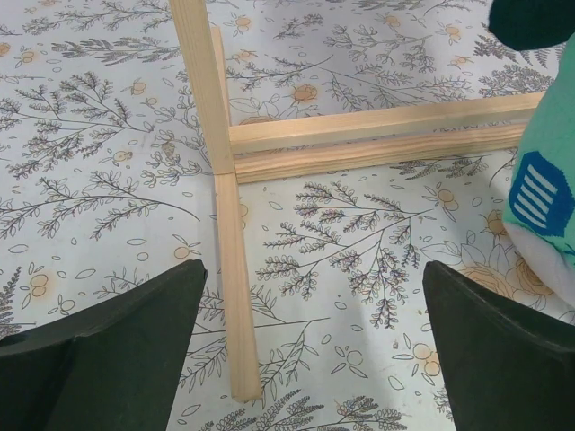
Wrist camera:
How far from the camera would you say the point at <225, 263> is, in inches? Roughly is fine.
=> It's about 8 inches away.
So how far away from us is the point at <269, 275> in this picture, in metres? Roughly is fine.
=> I'd say 0.23 metres.
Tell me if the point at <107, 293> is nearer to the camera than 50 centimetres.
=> yes
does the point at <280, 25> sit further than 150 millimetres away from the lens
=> yes
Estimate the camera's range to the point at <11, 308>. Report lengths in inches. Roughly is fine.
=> Around 9 inches.
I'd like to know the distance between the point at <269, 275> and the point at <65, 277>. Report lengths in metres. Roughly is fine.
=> Straight line: 0.12 metres.
